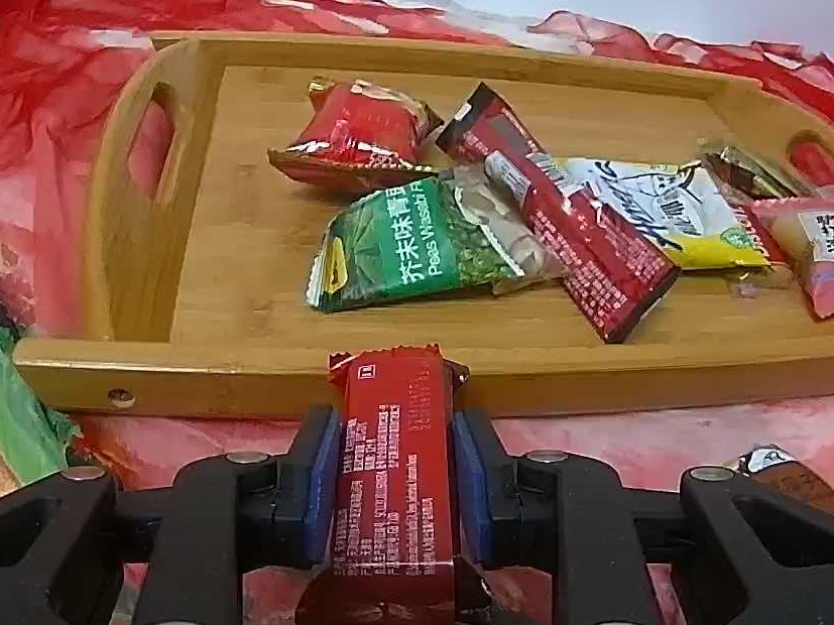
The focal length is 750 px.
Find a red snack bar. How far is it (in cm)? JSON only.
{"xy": [616, 272], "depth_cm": 25.7}
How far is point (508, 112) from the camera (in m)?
0.33
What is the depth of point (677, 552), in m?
0.09
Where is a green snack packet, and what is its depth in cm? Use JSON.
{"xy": [426, 236], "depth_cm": 25.6}
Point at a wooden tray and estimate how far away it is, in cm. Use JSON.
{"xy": [196, 313], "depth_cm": 24.6}
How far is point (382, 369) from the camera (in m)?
0.14
